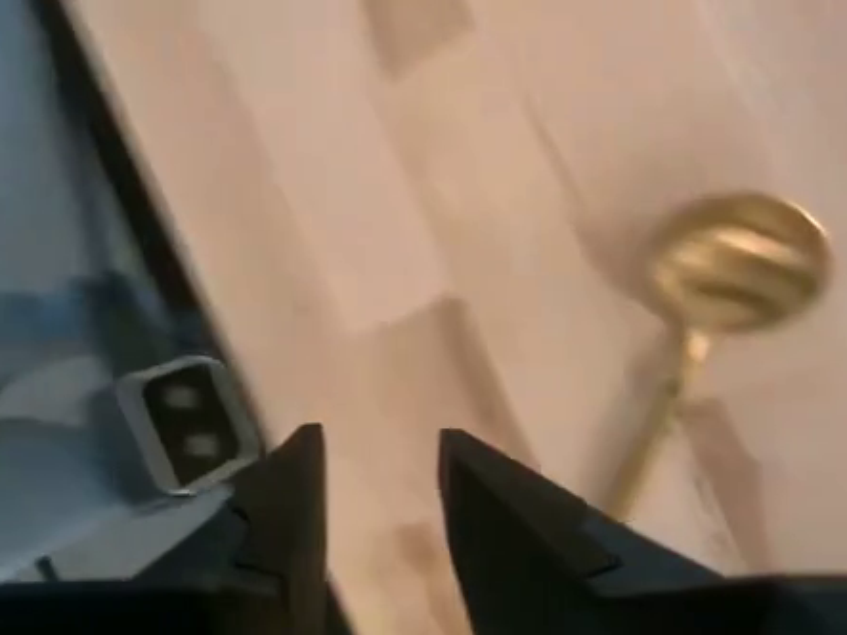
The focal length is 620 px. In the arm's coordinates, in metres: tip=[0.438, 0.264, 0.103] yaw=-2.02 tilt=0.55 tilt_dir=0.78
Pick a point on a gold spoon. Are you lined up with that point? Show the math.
Gold spoon: at (716, 287)
Going straight down, the gripper lands at: (532, 354)
Offset right in the image ≈ 0.048 m
Offset up in the image ≈ 0.023 m
Image right, in the arm's axes = (cos(yaw), sin(yaw)) = (cos(-2.02), sin(-2.02)) = (-0.434, -0.901)
Image up, in the arm's axes = (-sin(yaw), cos(yaw)) = (0.901, -0.434)
Move = offset right × image right + offset up × image up = 0.048 × (-0.434, -0.901) + 0.023 × (0.901, -0.434) = (0.000, -0.053) m
Target = tip + move = (0.438, 0.264) + (0.000, -0.053) = (0.438, 0.211) m
Length of the move = √(0.000² + (-0.053)²) = 0.053 m
Lined up (within 0.02 m)? 0.053 ≥ 0.02, so no
